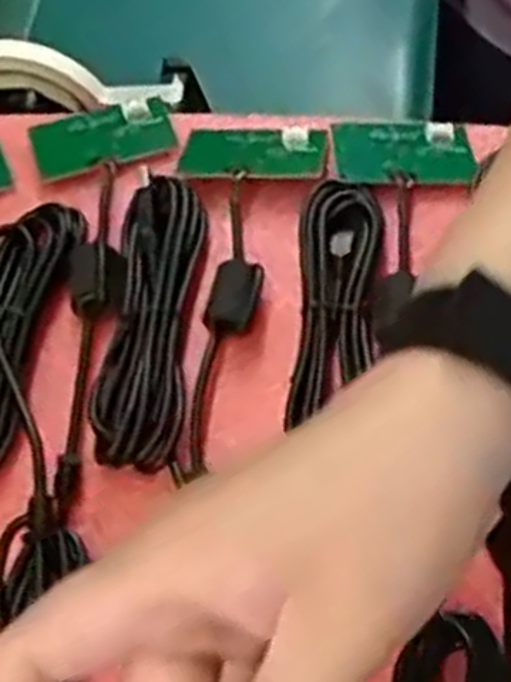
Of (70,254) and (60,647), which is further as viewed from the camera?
(70,254)

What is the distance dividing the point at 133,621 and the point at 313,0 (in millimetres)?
640

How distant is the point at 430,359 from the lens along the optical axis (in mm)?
259

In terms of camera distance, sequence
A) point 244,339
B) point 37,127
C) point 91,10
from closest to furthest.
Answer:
1. point 244,339
2. point 37,127
3. point 91,10

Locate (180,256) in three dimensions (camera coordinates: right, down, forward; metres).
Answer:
(-0.033, -0.037, 0.465)

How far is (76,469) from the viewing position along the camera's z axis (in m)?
0.420

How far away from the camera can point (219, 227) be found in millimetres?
495

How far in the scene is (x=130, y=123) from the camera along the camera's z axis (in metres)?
0.532

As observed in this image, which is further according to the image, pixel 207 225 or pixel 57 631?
pixel 207 225

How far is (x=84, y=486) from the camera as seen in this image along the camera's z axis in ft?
1.376

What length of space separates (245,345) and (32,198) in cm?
13.8

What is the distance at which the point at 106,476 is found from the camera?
0.420 meters

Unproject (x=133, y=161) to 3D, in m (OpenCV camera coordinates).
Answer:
(-0.059, -0.087, 0.516)

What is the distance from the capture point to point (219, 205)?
1.632ft

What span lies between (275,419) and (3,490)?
0.376 feet

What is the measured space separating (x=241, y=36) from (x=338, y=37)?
0.238 ft

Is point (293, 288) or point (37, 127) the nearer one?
point (293, 288)

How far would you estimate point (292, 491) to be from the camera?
0.238 metres

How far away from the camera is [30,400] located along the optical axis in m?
0.455

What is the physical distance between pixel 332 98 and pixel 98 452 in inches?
17.56

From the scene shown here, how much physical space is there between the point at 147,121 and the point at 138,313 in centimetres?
12.9

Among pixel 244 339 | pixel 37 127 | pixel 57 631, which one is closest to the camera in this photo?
pixel 57 631

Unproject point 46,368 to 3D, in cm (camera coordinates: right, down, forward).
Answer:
(-9.1, 1.2, 46.1)
